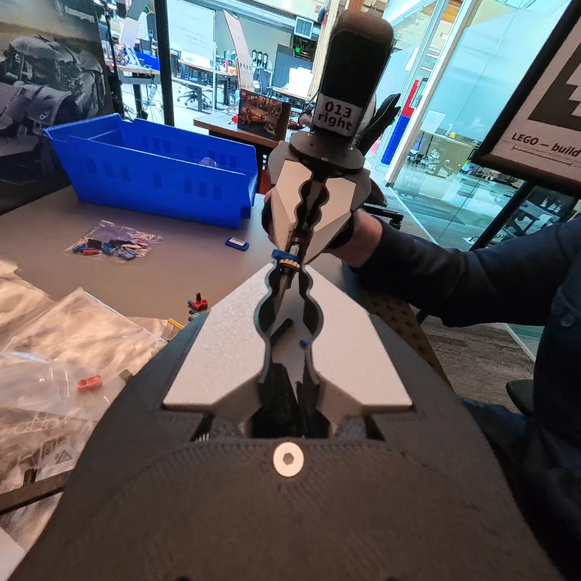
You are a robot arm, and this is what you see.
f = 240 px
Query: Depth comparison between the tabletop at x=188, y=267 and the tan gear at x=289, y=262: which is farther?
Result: The tabletop
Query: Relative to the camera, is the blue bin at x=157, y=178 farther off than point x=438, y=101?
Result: No
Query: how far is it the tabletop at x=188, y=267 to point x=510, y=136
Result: Around 68 cm
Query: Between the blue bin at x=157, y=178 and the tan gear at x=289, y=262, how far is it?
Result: Around 35 cm
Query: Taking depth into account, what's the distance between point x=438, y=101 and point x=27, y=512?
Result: Around 497 cm
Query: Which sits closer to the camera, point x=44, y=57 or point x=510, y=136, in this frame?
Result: Point x=44, y=57
